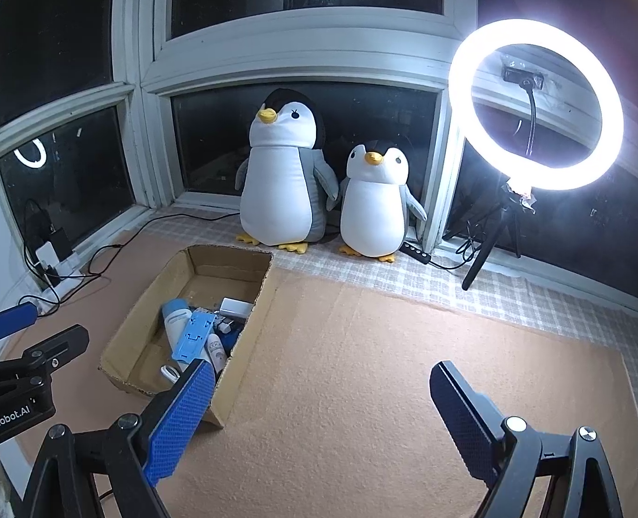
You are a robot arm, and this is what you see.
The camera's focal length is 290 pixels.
Question: Could you check which is nearer to the camera, the surface at (158, 159) or the surface at (505, 172)?
Answer: The surface at (505, 172) sits closer.

Question: does the surface at (392, 127) sit closer to the lens than the surface at (516, 341) does
(Y/N)
Answer: N

Question: Guess how far the surface at (521, 118) is from the lens. [cm]
Answer: Maybe 35.8 cm.

Question: Report the point-to-point distance between the surface at (516, 341) and the surface at (158, 159). [cm]
Answer: Around 90.6 cm, point to point.

Question: Distance of the surface at (555, 193) from camera < 30 cm? (Y/N)
Answer: N

